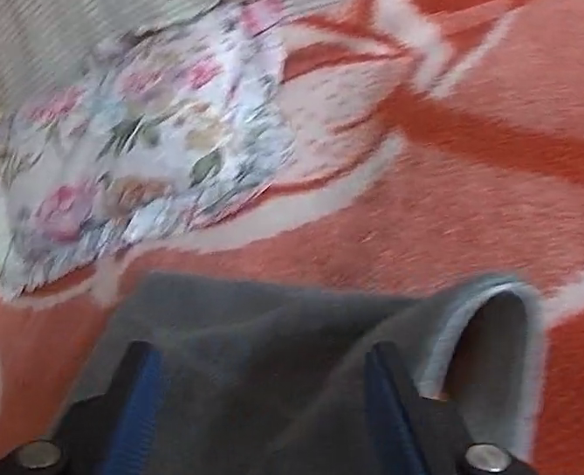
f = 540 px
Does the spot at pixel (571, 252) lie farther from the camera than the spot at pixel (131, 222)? No.
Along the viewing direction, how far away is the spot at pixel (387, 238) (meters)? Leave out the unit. 0.359
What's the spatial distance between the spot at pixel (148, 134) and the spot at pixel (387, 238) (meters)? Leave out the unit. 0.306
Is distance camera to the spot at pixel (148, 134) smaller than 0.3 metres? No.
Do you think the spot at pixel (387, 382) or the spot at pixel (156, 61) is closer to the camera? spot at pixel (387, 382)
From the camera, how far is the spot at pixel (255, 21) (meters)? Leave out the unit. 0.592
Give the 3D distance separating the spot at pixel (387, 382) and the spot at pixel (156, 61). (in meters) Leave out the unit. 0.565
